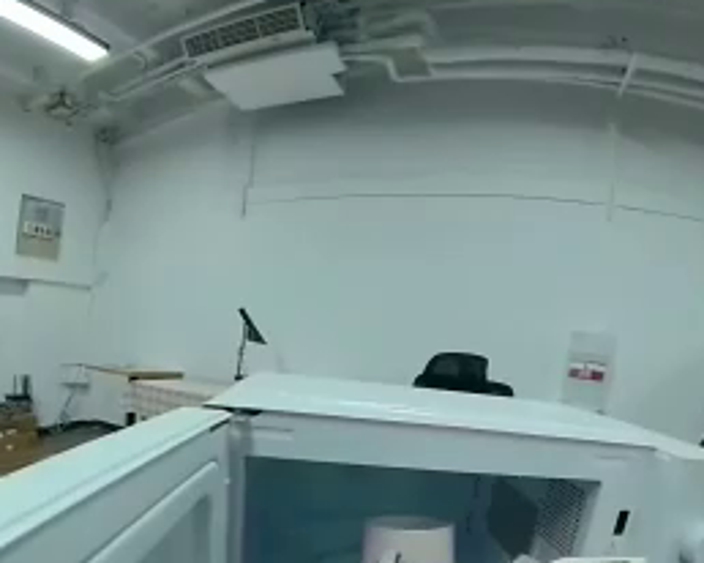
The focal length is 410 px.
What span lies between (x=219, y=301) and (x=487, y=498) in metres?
3.13

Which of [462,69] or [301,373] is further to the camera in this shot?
[301,373]

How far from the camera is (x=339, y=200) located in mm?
3109

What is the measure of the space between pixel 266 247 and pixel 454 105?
5.527 ft

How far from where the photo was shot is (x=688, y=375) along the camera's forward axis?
2082 mm

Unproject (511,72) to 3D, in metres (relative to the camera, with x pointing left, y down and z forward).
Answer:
(-0.896, -1.250, 2.398)

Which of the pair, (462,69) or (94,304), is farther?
(94,304)

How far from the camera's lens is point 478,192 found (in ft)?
9.09

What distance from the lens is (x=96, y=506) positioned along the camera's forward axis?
10.1 centimetres

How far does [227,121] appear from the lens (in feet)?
11.96

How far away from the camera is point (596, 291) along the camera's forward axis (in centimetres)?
238.9

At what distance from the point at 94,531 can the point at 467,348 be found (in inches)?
103.77

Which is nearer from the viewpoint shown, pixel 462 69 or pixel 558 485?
pixel 558 485

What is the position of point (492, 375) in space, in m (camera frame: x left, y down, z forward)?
(-0.889, 0.554, 2.490)

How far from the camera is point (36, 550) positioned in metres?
0.07

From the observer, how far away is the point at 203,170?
3.63 meters

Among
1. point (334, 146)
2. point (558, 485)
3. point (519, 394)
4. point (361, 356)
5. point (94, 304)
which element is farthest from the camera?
point (94, 304)

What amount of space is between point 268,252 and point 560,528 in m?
3.08

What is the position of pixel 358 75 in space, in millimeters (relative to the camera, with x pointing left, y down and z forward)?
(-53, -1510, 3105)

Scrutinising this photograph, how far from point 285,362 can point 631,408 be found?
236.4 cm

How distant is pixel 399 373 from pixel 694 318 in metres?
1.90

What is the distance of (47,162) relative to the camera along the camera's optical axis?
344.8cm

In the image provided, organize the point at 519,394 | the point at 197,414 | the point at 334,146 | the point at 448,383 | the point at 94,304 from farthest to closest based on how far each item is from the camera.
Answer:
the point at 94,304 → the point at 334,146 → the point at 519,394 → the point at 448,383 → the point at 197,414
